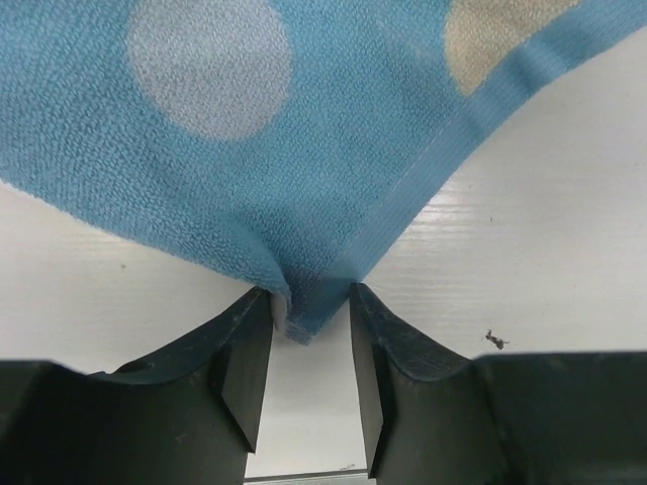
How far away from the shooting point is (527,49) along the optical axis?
0.124 meters

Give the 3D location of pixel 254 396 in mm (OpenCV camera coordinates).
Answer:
(-20, 42, 111)

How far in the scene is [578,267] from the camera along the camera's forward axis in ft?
0.536

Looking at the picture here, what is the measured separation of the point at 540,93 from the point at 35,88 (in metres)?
0.155

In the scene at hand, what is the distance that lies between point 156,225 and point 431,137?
0.301 feet

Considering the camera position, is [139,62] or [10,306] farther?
[10,306]

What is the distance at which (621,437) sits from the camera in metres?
0.030

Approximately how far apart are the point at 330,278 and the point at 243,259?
0.032 metres

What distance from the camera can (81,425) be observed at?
0.039 meters

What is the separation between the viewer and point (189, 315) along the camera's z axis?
0.154 metres

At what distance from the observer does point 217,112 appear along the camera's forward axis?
117mm

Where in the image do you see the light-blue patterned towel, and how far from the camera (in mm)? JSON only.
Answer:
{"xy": [303, 152], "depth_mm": 126}

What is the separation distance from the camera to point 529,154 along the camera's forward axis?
143 mm

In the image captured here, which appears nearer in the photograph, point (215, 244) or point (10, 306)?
point (215, 244)

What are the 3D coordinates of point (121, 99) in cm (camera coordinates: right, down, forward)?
(-5.7, -4.1, 10.9)

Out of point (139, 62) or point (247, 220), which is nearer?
point (139, 62)

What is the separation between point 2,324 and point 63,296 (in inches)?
1.04

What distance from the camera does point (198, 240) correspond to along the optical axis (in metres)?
0.123
